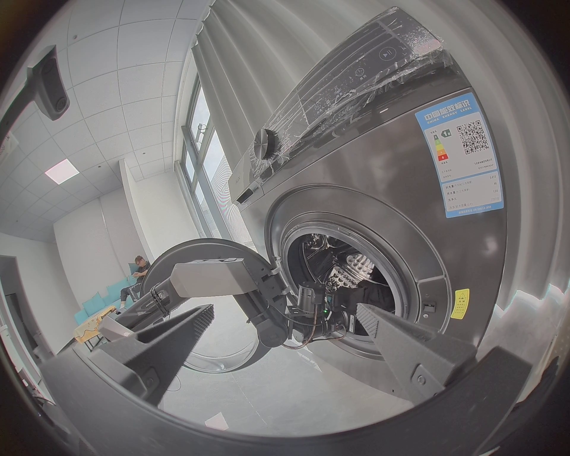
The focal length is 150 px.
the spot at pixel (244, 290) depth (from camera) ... 252 millimetres.
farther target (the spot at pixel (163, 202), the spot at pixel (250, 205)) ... The spot at pixel (163, 202).
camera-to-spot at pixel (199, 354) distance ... 333 millimetres.
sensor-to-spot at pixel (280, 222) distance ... 363 millimetres.
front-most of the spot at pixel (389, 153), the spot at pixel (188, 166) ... The spot at pixel (389, 153).
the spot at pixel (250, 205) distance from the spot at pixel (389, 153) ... 363 millimetres.
